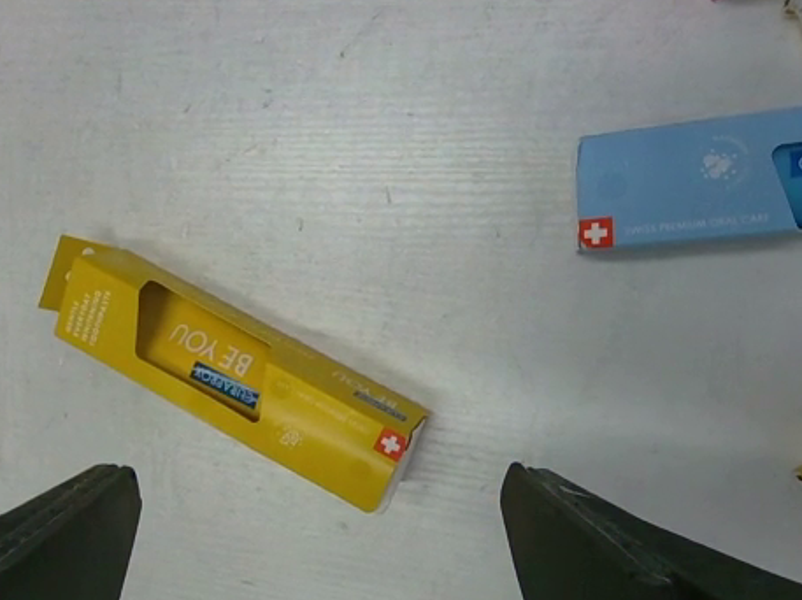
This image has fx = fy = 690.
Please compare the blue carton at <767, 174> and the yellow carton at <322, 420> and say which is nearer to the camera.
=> blue carton
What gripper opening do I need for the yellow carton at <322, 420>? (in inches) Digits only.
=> 1.9
